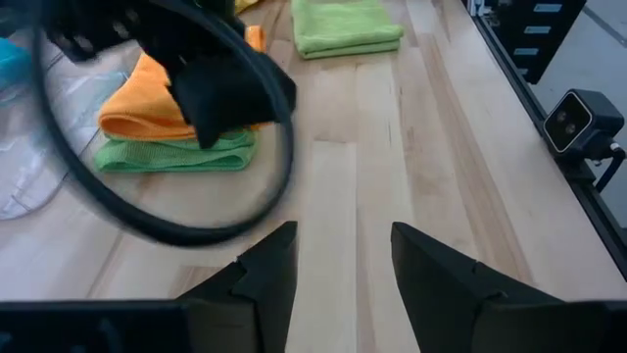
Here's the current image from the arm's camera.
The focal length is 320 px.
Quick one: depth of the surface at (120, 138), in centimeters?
Around 28.1 cm
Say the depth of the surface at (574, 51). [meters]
Around 1.984 m
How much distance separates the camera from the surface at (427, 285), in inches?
Around 3.1 in
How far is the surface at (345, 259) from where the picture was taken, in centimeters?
Around 23.1 cm
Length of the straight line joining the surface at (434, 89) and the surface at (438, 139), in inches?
Around 3.5 in
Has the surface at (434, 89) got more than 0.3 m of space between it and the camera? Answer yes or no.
Yes
